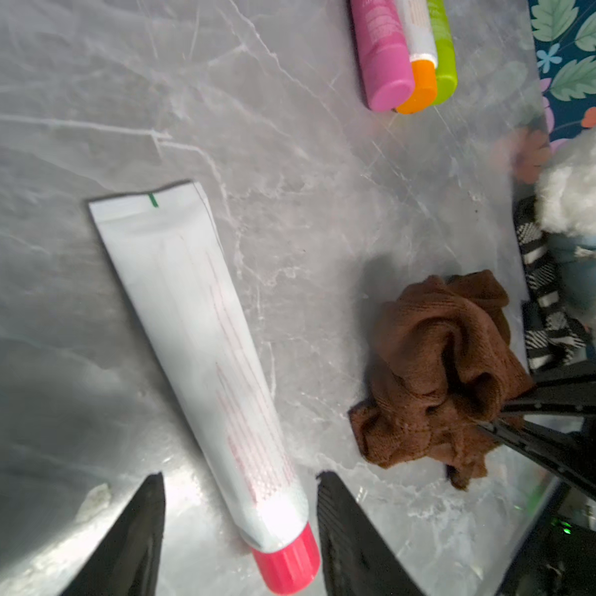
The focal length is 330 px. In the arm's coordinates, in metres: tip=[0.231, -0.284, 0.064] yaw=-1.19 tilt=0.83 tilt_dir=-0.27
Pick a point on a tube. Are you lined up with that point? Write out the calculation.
Tube: pixel (387, 79)
Spot straight below the gripper: (178, 446)
Gap right in the image ≈ 0.120 m
Gap up in the image ≈ 0.197 m
Image right, in the arm's axes = (cos(yaw), sin(yaw)) = (cos(-1.19), sin(-1.19)) = (0.372, -0.928)
Image up, in the arm's axes = (-sin(yaw), cos(yaw)) = (0.928, 0.372)
Move = gap right * image right + gap up * image up = 0.120 * (0.372, -0.928) + 0.197 * (0.928, 0.372) = (0.227, -0.038) m
New position = tip + move = (0.231, -0.284) + (0.227, -0.038) = (0.458, -0.322) m
Distance to move = sqrt(0.227^2 + (-0.038)^2) = 0.230 m
Lined up (within 0.02 m)? 0.230 >= 0.02, so no
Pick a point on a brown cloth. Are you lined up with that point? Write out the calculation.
Brown cloth: pixel (447, 371)
Spot straight below the gripper: (178, 446)
Gap right in the image ≈ 0.138 m
Gap up in the image ≈ 0.028 m
Image right, in the arm's axes = (cos(yaw), sin(yaw)) = (cos(-1.19), sin(-1.19)) = (0.372, -0.928)
Image up, in the arm's axes = (-sin(yaw), cos(yaw)) = (0.928, 0.372)
Move = gap right * image right + gap up * image up = 0.138 * (0.372, -0.928) + 0.028 * (0.928, 0.372) = (0.077, -0.118) m
New position = tip + move = (0.231, -0.284) + (0.077, -0.118) = (0.308, -0.402) m
Distance to move = sqrt(0.077^2 + (-0.118)^2) = 0.141 m
Lined up (within 0.02 m)? 0.141 >= 0.02, so no
